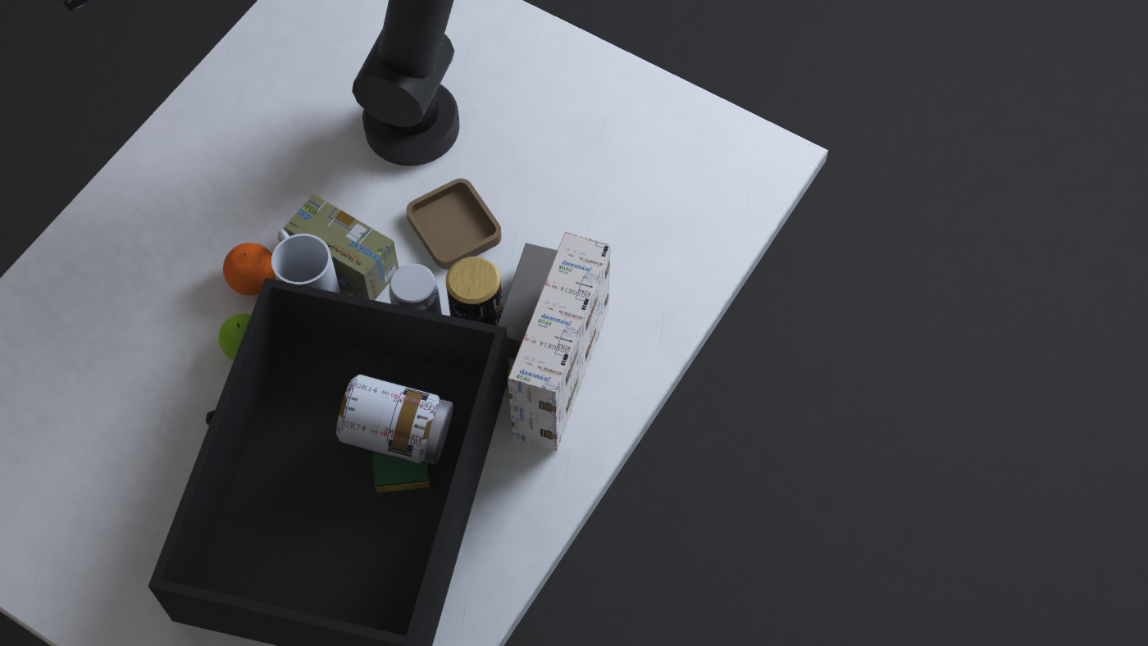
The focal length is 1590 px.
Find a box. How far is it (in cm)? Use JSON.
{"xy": [348, 247], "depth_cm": 199.7}
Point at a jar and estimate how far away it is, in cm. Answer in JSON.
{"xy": [394, 420], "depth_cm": 184.4}
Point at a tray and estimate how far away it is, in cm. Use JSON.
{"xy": [453, 223], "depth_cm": 209.9}
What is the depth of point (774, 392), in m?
2.99
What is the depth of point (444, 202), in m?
2.12
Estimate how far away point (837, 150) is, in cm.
325.9
